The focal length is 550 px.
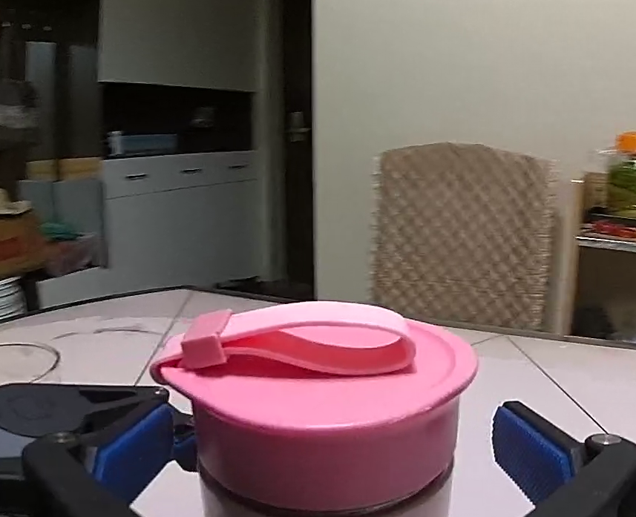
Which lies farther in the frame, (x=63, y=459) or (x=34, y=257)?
(x=34, y=257)

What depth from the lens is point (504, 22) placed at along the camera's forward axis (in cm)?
119.1

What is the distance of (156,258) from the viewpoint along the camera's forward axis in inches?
101.70

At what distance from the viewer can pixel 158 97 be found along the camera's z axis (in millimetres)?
2748

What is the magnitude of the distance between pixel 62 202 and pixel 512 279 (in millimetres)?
2041

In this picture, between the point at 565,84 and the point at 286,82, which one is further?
the point at 286,82

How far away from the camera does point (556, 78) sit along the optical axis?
1151mm

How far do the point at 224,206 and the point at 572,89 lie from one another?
84.95 inches

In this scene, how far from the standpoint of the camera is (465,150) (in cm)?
118.4

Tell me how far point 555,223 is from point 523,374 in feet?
2.538

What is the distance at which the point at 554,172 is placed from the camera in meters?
1.105

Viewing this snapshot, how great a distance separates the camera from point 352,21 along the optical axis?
1399mm

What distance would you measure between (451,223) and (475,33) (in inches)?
18.89

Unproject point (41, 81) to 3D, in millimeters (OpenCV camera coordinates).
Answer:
(-1267, -819, 2217)

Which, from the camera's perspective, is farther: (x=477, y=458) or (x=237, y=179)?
(x=237, y=179)

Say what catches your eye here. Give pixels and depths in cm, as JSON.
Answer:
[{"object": "cap", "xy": [323, 409], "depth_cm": 12.5}]

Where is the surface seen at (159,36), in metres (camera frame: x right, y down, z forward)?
(-0.766, -1.070, 2.439)

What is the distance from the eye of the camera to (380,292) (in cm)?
128.1
